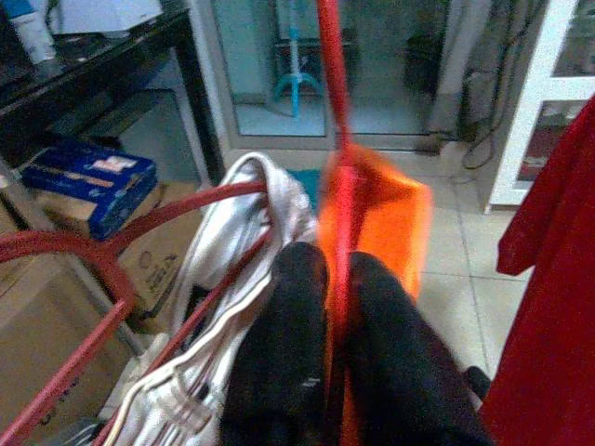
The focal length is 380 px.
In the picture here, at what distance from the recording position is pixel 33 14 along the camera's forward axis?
2.483 feet

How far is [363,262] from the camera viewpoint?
8.7 cm

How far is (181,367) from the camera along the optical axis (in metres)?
0.197

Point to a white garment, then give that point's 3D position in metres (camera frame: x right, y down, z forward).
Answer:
(243, 280), at (-0.034, 0.034, 0.225)

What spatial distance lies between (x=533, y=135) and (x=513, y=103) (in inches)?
4.18

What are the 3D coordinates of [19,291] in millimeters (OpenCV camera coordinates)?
(-507, 125, 682)

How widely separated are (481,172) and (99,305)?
1.202 metres

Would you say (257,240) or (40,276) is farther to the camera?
(40,276)

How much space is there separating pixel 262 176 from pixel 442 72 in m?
1.248

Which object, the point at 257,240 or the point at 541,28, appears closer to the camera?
the point at 257,240

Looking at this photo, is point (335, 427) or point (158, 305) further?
point (158, 305)

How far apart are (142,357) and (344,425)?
0.976 meters

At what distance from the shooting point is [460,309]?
3.158 feet

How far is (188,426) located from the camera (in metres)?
0.192

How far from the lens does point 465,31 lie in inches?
45.95

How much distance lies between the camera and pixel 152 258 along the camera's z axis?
3.059 feet

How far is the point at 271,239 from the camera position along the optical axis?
0.755ft

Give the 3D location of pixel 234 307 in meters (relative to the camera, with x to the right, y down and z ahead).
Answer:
(-0.037, 0.048, 0.216)
